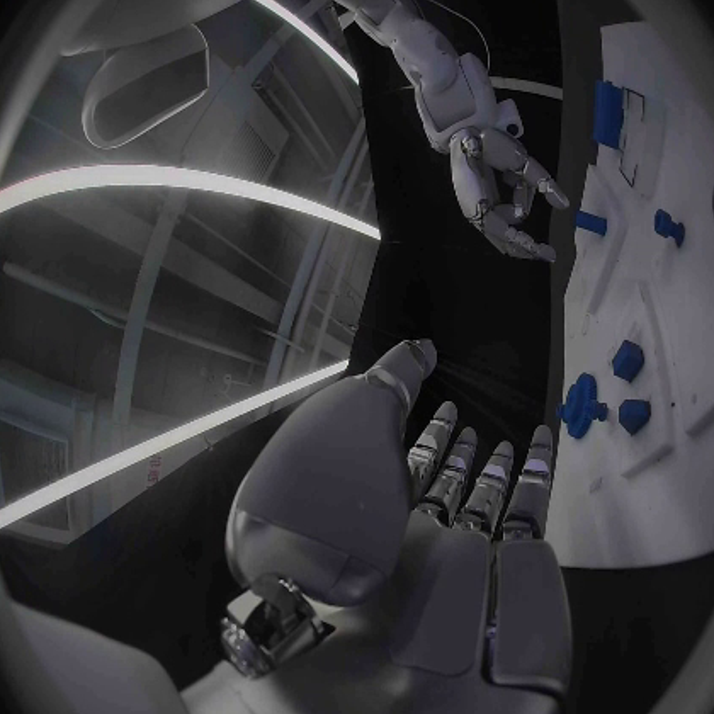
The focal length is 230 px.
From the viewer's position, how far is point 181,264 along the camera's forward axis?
162.8 cm

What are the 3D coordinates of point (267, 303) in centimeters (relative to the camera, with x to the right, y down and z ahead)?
(-91.8, -44.6, 226.0)

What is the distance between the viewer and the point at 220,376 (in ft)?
7.016

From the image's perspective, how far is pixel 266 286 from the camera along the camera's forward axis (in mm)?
2245

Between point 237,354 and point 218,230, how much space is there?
38.95 inches

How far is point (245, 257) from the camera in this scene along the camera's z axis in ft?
6.800

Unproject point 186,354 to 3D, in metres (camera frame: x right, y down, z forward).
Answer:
(-1.644, -0.038, 1.879)

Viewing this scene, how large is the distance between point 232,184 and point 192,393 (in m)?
1.633

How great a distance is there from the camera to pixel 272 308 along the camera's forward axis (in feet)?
7.561

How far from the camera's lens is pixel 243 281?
6.833ft

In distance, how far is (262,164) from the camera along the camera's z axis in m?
2.026

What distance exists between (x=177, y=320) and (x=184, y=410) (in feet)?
2.471

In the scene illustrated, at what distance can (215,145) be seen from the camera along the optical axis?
162.7cm

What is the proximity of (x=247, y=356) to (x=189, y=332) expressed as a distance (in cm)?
62.5

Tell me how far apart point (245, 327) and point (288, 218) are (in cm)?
99.4

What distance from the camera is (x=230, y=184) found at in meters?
1.304

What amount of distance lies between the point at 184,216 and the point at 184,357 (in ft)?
3.413

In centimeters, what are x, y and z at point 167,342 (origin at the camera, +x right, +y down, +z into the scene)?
(-174.7, -12.8, 172.0)
